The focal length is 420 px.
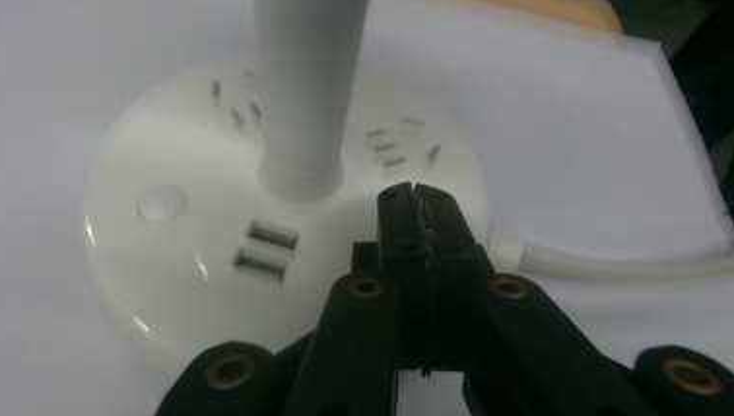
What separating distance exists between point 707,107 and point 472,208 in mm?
1370

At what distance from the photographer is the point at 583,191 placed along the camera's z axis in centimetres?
18.3

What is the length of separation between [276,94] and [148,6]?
157 millimetres

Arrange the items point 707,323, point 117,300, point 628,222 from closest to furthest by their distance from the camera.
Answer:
1. point 117,300
2. point 707,323
3. point 628,222

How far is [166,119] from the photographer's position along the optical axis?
128 mm

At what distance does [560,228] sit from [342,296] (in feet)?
0.422

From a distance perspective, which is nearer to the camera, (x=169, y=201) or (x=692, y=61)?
(x=169, y=201)

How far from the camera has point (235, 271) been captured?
0.105 meters

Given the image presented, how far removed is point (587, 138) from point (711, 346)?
100 millimetres

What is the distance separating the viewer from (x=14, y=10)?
0.186 metres

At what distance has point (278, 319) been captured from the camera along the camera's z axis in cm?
10.0

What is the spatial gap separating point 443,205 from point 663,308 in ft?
0.388

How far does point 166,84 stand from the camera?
0.136 metres

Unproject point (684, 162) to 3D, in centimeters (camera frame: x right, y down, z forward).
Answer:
(15.6, -2.2, 20.5)

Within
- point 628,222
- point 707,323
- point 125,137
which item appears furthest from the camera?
point 628,222

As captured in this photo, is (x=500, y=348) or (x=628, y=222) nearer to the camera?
(x=500, y=348)

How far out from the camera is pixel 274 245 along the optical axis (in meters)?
0.110

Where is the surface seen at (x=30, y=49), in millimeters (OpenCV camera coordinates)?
(-141, -66, 175)

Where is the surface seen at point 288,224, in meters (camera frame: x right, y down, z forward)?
(-0.021, 0.004, 0.114)

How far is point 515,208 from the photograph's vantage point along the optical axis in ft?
0.562

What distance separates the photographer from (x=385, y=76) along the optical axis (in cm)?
15.7

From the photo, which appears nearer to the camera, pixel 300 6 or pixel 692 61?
pixel 300 6

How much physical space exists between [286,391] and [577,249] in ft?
0.461
